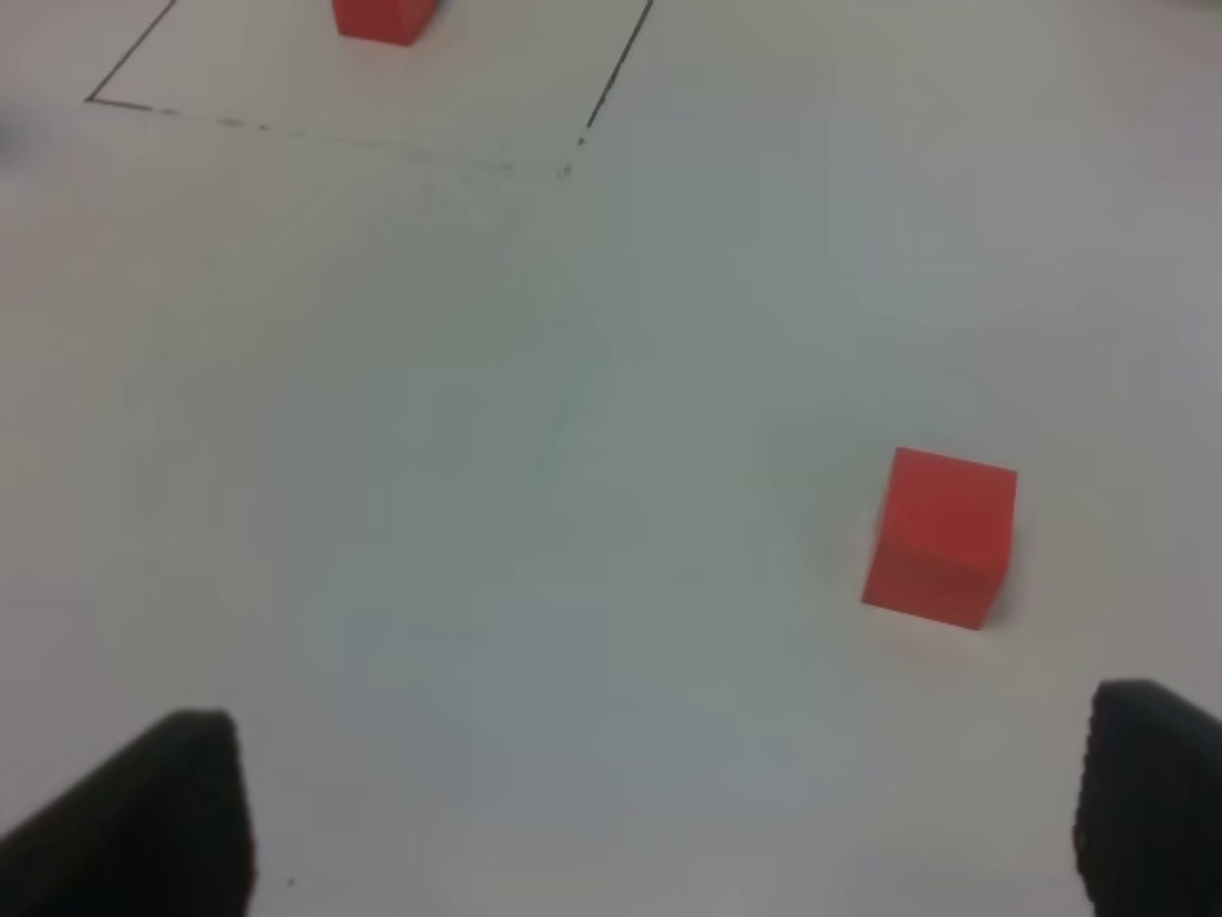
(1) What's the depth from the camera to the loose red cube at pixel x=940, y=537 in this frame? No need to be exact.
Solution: 38 cm
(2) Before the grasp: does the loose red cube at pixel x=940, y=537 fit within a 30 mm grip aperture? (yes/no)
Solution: no
